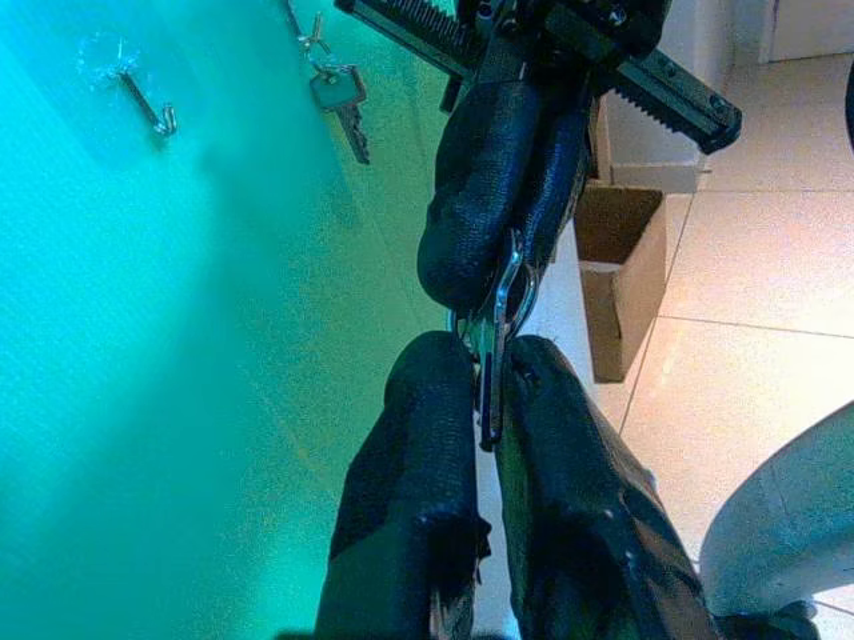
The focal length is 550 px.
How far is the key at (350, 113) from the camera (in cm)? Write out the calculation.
Physical size ≈ 4.2 cm
Opposite edges: (327, 67), (367, 147)
Apparent size = sqrt((367 - 327)^2 + (147 - 67)^2) = 89 px
Depth = focal length * physical size / apparent size = 550 * 4.2 / 89 = 26.0 cm
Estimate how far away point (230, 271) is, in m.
0.237
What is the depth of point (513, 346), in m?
0.093
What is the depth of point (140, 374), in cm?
20.8
